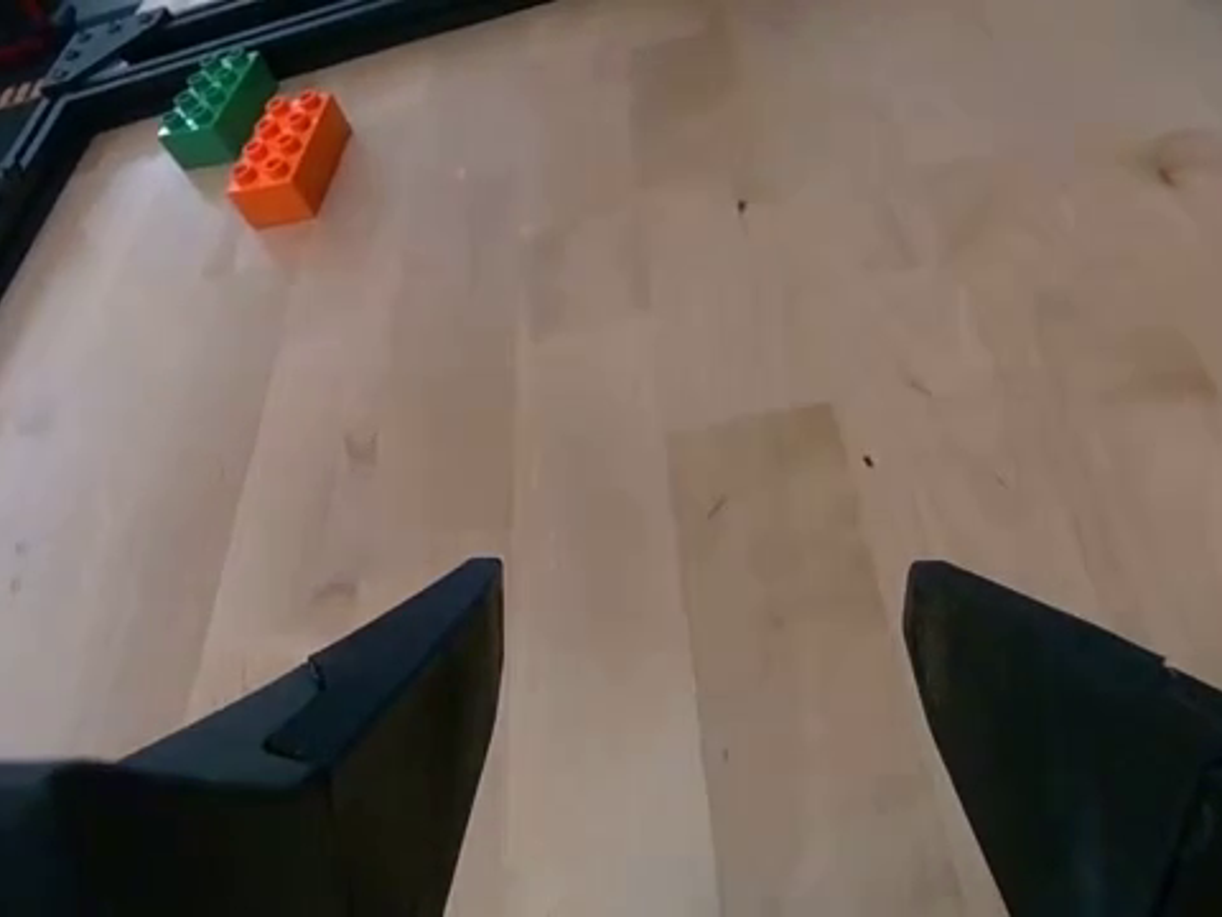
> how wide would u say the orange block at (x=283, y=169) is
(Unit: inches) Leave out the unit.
1.4
